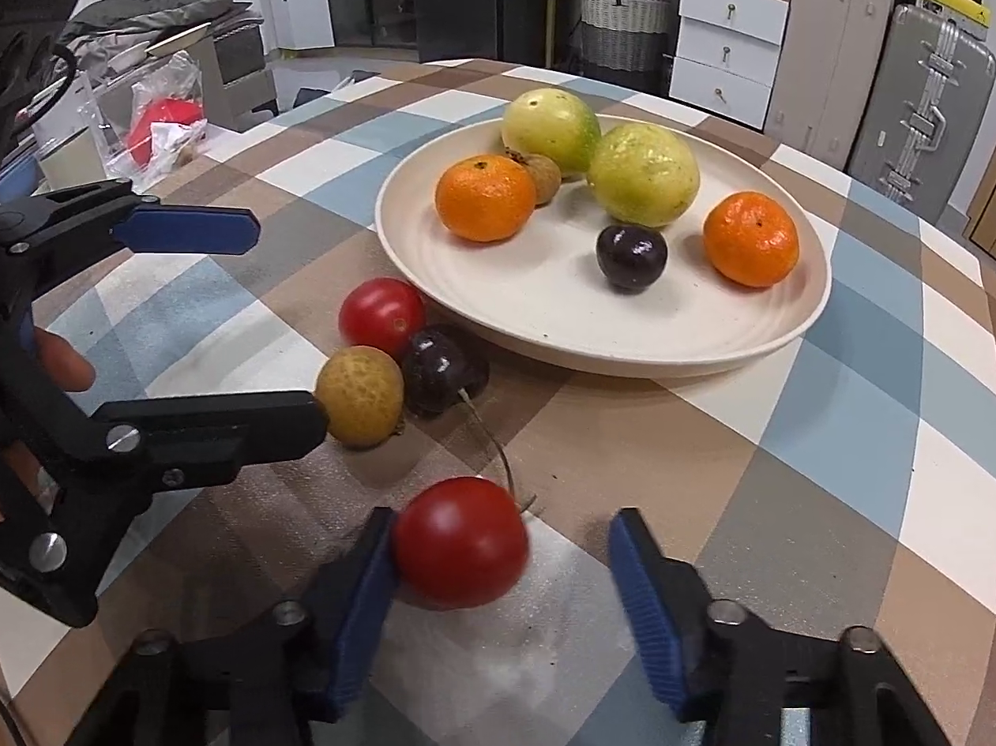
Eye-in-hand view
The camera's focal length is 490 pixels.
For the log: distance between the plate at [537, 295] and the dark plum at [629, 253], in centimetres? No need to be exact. 4 centimetres
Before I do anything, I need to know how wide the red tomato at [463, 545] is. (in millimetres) 33 millimetres
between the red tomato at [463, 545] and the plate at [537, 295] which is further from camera The plate
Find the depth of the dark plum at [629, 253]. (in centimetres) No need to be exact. 19 centimetres
